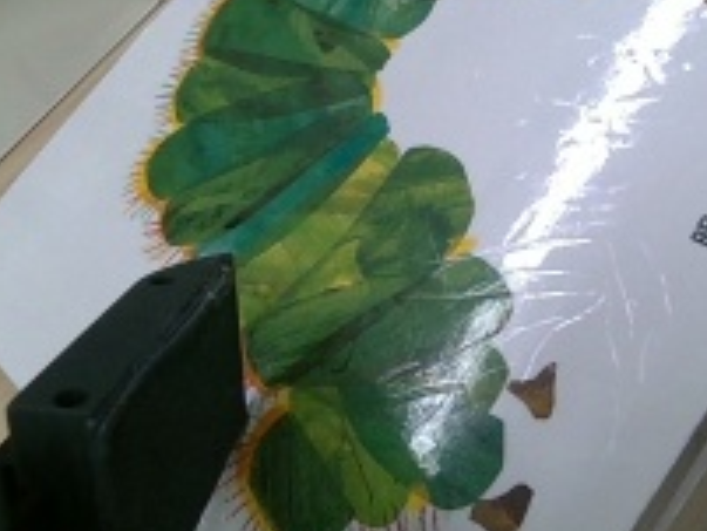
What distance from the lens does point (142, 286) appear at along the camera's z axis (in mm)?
91

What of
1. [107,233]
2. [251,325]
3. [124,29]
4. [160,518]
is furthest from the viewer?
[124,29]

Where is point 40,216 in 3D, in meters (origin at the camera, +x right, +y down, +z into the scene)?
(-0.055, -0.009, 0.143)

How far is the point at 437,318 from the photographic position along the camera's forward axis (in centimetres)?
9.2

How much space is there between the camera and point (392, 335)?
9.3cm

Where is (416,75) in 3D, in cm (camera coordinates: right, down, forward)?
(0.9, -2.7, 10.9)

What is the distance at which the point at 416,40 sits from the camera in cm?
11.3

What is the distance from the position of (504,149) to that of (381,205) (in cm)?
1.8

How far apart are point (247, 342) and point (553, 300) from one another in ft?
0.132

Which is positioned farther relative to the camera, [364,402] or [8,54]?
[8,54]

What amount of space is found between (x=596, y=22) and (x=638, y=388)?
0.051 meters

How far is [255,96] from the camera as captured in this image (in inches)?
4.97

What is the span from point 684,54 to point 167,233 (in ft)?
0.259

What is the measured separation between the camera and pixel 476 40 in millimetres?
108

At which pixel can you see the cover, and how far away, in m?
(585, 114), 0.095 m

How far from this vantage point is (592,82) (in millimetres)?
97

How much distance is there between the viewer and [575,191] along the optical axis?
3.61 inches

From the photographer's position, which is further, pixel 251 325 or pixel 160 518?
pixel 251 325
